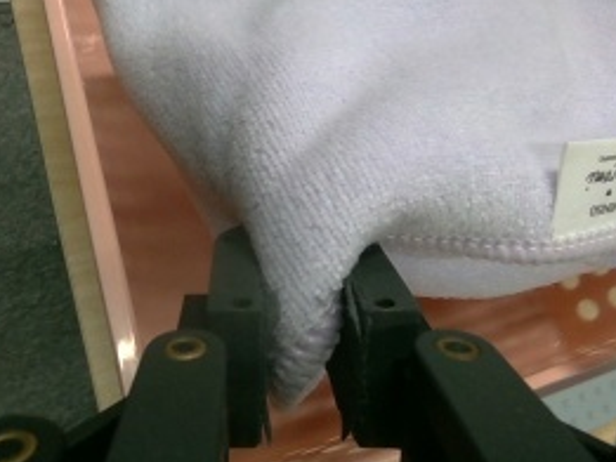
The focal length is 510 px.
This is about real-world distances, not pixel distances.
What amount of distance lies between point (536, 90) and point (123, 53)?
4.14 inches

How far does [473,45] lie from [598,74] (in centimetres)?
4.2

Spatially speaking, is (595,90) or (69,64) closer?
(69,64)

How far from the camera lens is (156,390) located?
0.199 feet

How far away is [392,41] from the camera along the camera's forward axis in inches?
4.94

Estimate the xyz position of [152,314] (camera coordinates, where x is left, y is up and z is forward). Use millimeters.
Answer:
(62, -33, 196)

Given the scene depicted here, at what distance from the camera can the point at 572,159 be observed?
133 mm

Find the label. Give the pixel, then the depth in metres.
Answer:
(605, 185), 0.137 metres

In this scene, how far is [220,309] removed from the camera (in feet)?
0.257

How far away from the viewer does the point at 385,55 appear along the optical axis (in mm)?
121

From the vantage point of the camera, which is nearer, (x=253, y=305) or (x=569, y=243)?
(x=253, y=305)

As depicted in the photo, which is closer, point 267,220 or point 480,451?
point 480,451

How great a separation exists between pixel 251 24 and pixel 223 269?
0.060 meters

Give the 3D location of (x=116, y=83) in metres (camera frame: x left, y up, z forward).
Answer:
(0.092, 0.071, 0.237)

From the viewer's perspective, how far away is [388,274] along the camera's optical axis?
91 mm

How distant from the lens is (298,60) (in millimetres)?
105

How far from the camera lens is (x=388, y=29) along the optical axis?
127mm

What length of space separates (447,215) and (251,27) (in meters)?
0.059
